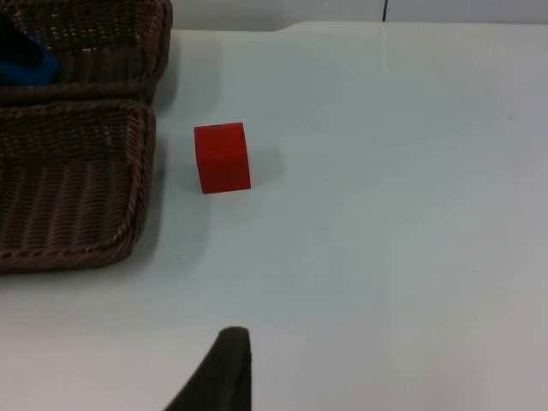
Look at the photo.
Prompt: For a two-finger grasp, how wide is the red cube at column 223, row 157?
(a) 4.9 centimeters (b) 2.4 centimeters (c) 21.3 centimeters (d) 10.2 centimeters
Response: (a) 4.9 centimeters

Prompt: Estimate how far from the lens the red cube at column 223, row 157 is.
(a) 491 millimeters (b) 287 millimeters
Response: (a) 491 millimeters

